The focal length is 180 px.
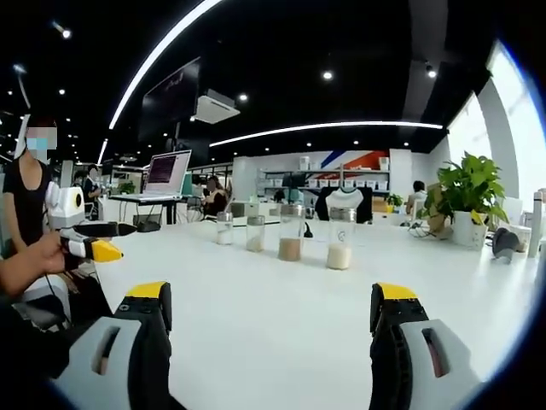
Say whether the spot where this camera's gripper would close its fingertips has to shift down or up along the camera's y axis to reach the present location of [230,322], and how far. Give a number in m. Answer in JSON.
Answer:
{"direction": "down", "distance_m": 0.072}

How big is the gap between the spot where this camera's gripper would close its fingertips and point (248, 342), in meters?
0.081

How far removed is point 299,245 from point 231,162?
5.804 m

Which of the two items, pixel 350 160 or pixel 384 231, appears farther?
pixel 350 160

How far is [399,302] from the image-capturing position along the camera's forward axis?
6.9 cm

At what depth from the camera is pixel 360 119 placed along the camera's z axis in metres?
3.602

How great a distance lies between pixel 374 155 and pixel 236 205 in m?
4.122

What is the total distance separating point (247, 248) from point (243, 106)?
12.969ft

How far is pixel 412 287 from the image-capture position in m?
0.208

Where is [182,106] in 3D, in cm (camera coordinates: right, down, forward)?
(-42.2, -46.5, 68.5)

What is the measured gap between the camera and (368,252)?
434mm

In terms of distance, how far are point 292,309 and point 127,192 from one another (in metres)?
3.344

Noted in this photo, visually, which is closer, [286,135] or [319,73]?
[319,73]

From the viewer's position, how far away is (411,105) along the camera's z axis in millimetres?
2367

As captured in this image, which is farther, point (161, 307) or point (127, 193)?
point (127, 193)

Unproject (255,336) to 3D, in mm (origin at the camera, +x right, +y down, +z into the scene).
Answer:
(-16, 129, 142)

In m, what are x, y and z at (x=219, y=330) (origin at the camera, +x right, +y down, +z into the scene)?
(-0.052, 0.127, 0.144)

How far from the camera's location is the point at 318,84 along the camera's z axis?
2.643 metres

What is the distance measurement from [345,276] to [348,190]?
1080mm

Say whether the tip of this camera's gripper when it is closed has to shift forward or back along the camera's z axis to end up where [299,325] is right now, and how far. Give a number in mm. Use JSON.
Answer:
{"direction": "forward", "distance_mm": 35}

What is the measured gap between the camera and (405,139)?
3876 millimetres

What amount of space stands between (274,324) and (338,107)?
161.65 inches

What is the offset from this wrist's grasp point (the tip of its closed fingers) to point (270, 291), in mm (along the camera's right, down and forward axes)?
(-13, 71, 113)

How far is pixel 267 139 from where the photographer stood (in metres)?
5.473

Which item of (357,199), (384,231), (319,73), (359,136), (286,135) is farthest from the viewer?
(286,135)

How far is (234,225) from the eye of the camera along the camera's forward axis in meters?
0.780

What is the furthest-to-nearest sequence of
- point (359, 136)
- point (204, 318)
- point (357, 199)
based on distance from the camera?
1. point (359, 136)
2. point (357, 199)
3. point (204, 318)
